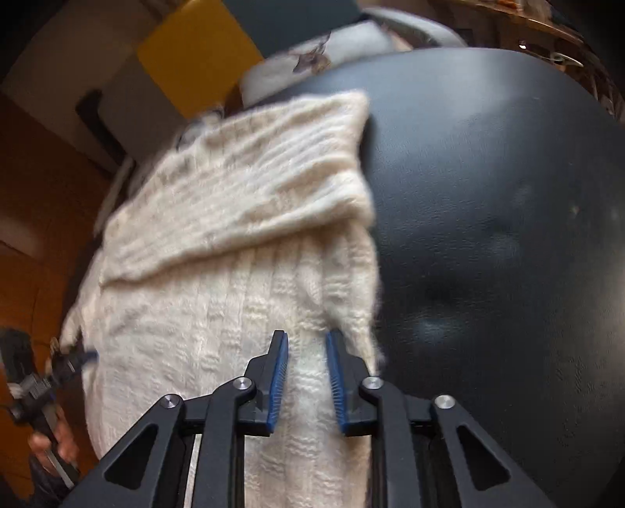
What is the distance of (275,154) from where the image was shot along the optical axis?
0.584 feet

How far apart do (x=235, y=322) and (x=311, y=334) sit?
51mm

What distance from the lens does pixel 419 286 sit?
0.119 metres

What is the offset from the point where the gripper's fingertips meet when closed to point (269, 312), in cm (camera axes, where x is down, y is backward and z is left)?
(-1.3, -0.5, 2.3)

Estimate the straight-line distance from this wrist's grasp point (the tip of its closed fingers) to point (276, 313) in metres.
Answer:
0.023

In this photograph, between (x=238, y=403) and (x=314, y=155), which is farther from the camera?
(x=314, y=155)

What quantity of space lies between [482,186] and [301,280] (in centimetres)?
13.2

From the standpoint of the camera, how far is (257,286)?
0.146m

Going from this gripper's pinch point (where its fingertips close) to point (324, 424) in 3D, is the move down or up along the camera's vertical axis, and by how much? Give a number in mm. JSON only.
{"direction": "down", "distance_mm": 35}

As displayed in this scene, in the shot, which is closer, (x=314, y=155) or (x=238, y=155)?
(x=314, y=155)

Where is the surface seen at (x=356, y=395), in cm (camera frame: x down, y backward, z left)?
(4.3, -7.5, -1.7)

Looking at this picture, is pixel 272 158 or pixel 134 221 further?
pixel 134 221

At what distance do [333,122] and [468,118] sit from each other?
118 millimetres

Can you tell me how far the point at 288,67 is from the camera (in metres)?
0.464

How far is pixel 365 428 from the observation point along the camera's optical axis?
64 mm

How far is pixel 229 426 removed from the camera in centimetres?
5.6

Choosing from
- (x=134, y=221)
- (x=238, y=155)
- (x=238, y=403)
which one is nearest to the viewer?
(x=238, y=403)

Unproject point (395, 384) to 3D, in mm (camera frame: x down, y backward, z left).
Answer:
(56, -105, -43)

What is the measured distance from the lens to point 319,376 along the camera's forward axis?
10.9 cm

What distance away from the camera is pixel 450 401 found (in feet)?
0.204

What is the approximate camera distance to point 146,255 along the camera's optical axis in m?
0.225

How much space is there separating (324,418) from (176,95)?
3.351 ft

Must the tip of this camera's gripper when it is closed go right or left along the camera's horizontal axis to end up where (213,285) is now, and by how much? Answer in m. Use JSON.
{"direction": "left", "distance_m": 0.069}

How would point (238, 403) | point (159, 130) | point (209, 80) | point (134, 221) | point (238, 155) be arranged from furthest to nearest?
point (159, 130) > point (209, 80) > point (134, 221) > point (238, 155) > point (238, 403)

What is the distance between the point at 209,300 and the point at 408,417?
14.3cm

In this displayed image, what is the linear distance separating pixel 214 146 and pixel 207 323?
0.211 meters

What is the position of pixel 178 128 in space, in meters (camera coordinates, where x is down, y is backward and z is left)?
(-0.580, -0.742, 0.526)
